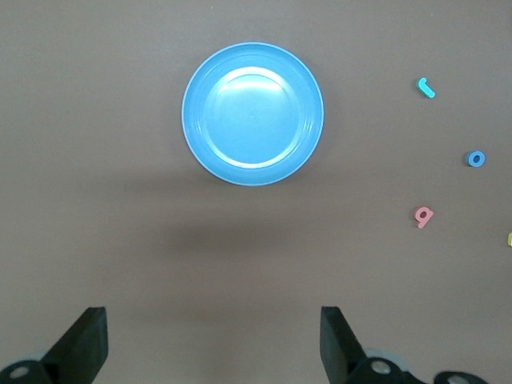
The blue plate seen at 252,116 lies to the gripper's right.
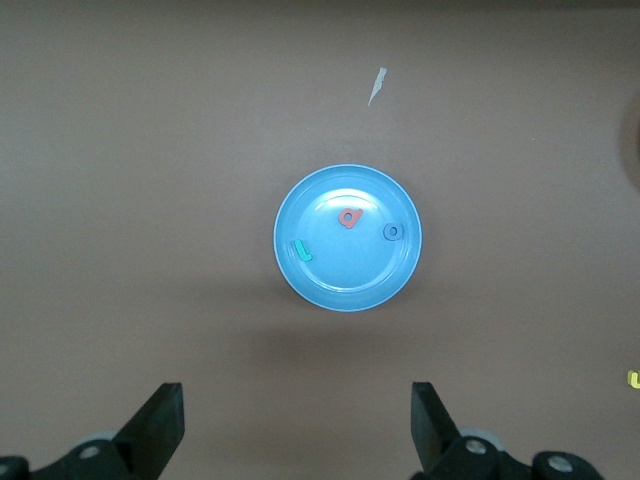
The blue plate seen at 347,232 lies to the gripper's right.
